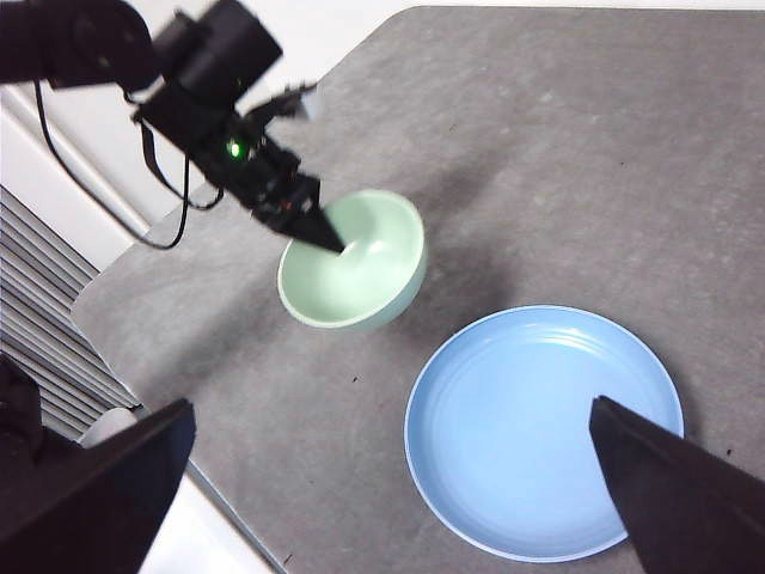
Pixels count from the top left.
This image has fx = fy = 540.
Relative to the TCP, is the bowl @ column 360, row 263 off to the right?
No
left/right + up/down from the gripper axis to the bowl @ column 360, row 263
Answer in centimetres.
The sideways and vertical offset from the gripper's axis to the bowl @ column 360, row 263 is 2.9 cm to the left and 8.9 cm down.
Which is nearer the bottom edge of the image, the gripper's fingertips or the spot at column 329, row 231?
The gripper's fingertips are closer to the bottom edge than the spot at column 329, row 231.
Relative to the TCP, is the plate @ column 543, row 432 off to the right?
Yes
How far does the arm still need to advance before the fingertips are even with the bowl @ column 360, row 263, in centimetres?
36.7 cm.
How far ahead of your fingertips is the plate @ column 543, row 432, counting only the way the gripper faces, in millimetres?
236 mm more.
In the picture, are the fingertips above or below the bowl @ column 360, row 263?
The fingertips appear below the bowl @ column 360, row 263 in the picture.
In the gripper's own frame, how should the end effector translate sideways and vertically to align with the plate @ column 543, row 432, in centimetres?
The gripper should go 11.4 cm to the right and 17.9 cm down.
